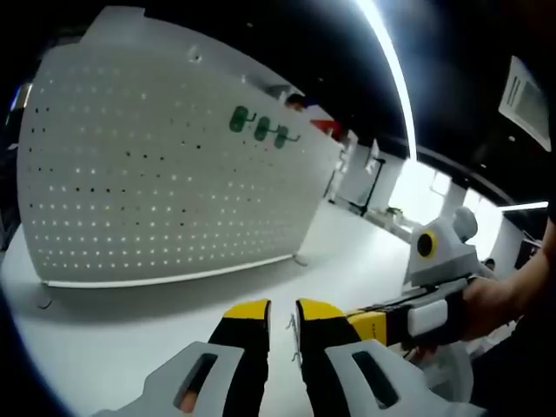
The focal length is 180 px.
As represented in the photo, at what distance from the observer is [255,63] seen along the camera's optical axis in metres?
2.35

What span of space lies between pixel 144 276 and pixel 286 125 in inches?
15.42

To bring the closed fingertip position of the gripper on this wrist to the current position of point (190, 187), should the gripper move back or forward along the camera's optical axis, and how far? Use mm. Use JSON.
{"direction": "forward", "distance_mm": 135}

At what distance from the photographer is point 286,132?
1.114 feet

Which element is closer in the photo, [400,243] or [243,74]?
[400,243]

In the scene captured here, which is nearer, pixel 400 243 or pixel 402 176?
pixel 400 243

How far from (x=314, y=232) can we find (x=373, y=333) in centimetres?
80.4

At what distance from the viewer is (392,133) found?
3897 mm

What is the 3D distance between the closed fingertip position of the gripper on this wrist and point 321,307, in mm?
48

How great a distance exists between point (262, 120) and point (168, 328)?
377 mm

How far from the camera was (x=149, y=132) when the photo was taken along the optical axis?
7.04 inches

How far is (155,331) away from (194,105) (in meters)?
0.33

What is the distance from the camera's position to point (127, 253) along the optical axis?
0.22m

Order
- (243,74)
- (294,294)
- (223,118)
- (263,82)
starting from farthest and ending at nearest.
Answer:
(263,82)
(243,74)
(294,294)
(223,118)

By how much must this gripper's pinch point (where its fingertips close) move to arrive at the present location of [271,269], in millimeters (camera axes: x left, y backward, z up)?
(22, -350, -102)

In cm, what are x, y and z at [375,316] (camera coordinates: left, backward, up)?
(-6.0, -9.2, -6.6)

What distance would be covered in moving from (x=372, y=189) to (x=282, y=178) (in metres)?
1.98

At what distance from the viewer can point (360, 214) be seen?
206.2cm

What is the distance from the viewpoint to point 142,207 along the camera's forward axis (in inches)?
8.44

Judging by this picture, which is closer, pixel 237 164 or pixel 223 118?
pixel 223 118

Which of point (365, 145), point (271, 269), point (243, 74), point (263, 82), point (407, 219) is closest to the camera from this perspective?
point (271, 269)

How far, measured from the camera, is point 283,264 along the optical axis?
52.2cm

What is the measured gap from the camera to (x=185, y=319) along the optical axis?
23.7 cm

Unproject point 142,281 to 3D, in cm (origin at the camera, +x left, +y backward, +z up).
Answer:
(25.4, -25.1, -12.6)

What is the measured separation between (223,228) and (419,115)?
160.28 inches

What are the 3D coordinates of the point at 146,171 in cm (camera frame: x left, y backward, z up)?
(18.3, -19.9, 5.6)

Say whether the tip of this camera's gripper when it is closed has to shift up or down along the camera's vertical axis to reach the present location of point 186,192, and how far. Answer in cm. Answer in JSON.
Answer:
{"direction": "up", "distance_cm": 8.1}
